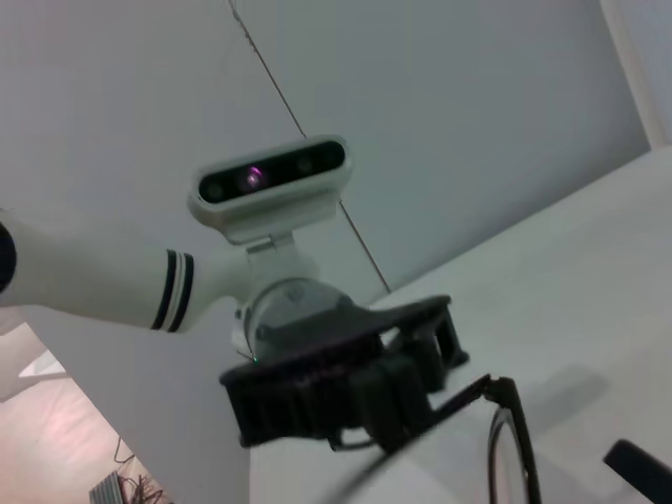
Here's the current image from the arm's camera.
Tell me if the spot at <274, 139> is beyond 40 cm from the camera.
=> Yes.
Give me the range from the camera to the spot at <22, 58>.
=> About 65.6 cm.
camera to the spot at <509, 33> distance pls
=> About 75.5 cm.
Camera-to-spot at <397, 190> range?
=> About 78.9 cm.
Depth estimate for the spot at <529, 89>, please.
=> About 78.4 cm.
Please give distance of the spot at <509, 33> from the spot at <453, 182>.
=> About 18.5 cm.
